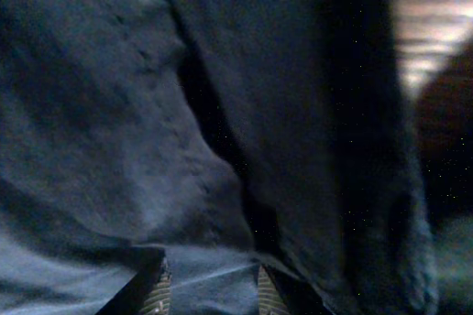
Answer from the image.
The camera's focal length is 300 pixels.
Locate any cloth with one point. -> <61, 137>
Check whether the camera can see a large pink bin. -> No.
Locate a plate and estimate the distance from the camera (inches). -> Plate not found.
